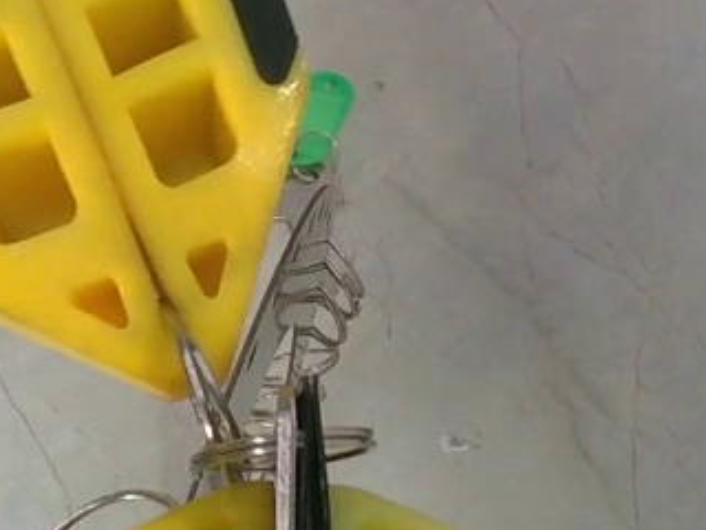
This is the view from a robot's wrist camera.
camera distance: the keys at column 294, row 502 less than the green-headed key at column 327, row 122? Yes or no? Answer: yes
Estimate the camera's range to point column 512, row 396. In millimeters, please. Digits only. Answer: 266
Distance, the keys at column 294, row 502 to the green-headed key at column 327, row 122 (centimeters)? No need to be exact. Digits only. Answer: 24
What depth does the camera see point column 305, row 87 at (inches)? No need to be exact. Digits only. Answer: 4
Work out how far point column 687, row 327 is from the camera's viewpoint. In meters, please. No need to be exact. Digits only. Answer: 0.28
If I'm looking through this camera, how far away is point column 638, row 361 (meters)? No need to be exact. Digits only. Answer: 0.27
